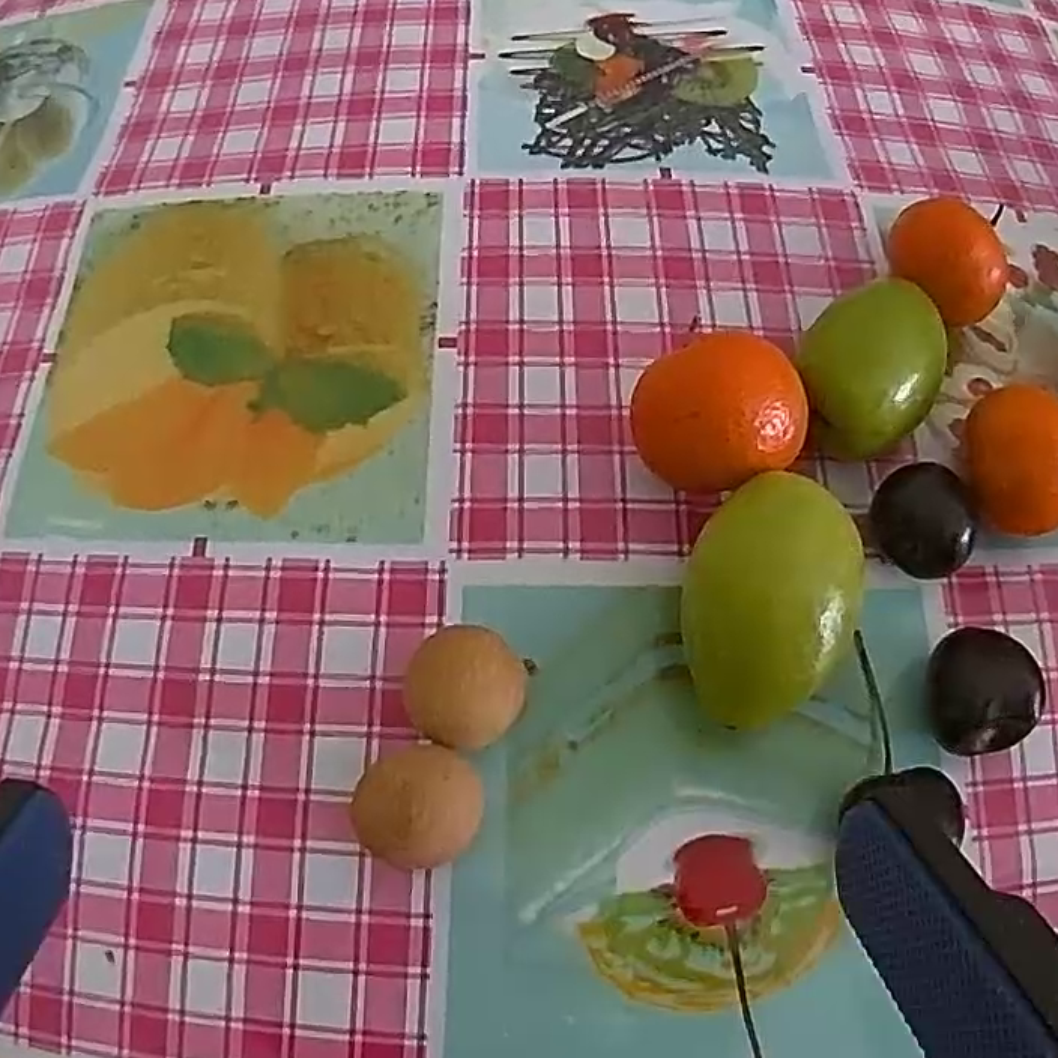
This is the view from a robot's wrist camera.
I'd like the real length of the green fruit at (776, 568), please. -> 5.3 centimeters
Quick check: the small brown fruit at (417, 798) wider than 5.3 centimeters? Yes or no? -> No
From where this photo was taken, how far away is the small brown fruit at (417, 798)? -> 17.2 centimeters
